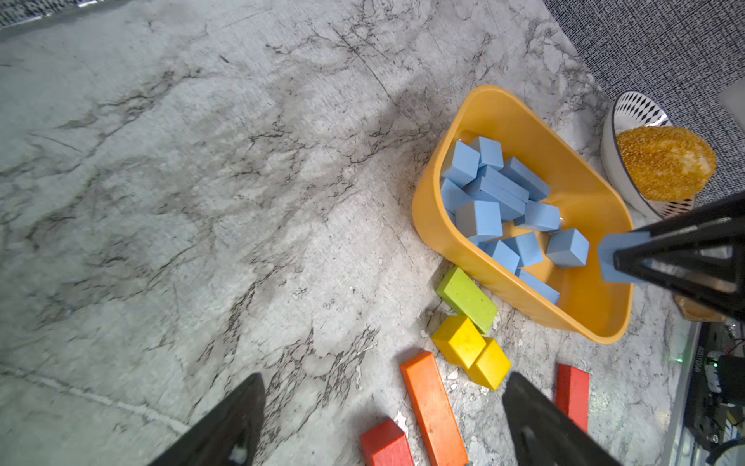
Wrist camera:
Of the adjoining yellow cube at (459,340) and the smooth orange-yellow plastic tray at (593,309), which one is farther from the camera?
Probably the smooth orange-yellow plastic tray.
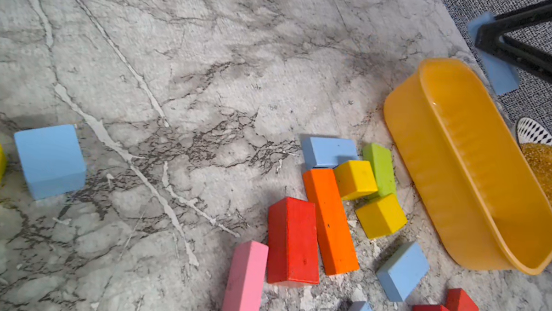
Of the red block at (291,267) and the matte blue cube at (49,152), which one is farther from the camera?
Probably the red block.
